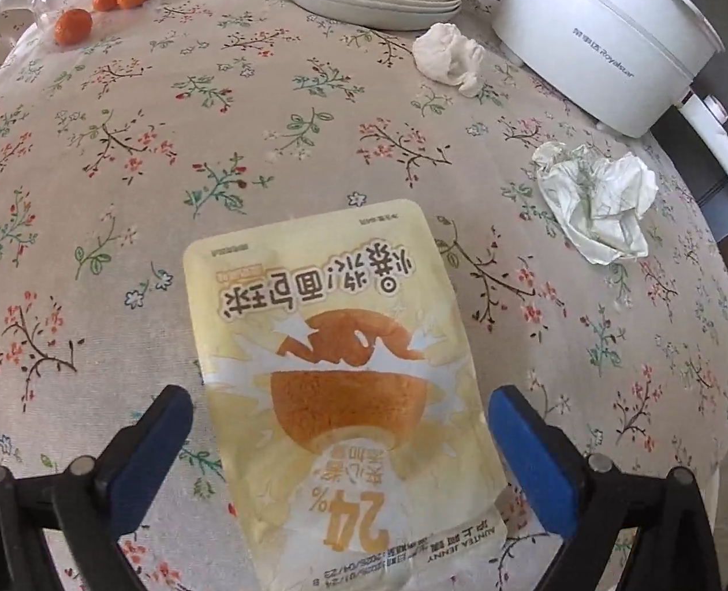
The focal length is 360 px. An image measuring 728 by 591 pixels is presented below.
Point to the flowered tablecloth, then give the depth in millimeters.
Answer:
(66, 226), 126 millimeters

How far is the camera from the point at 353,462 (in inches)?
4.16

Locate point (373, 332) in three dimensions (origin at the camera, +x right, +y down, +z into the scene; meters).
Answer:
(0.003, 0.013, 0.122)

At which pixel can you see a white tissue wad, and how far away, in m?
(446,59), 0.200 m

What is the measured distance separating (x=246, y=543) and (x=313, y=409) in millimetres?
58

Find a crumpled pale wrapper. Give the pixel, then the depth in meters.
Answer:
(593, 204), 0.159 meters

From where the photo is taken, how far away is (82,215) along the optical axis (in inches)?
5.13

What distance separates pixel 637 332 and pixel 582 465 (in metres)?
0.160

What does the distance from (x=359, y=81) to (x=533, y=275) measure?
16.4cm

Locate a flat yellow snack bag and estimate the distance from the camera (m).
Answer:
[331,364], 0.116 m

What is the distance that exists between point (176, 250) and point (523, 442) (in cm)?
14.7

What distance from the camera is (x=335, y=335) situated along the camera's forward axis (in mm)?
119

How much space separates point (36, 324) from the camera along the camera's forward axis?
106 mm

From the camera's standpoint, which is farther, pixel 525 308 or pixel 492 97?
pixel 492 97

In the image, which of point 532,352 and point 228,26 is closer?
point 532,352

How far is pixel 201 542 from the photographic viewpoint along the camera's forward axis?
0.309 ft

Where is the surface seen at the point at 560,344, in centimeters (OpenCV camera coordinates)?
(9.8, 2.4, 15.6)

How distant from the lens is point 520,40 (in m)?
0.247

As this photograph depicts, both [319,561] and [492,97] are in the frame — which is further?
[492,97]

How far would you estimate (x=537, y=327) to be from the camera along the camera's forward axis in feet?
0.514

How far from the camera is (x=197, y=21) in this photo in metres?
0.213
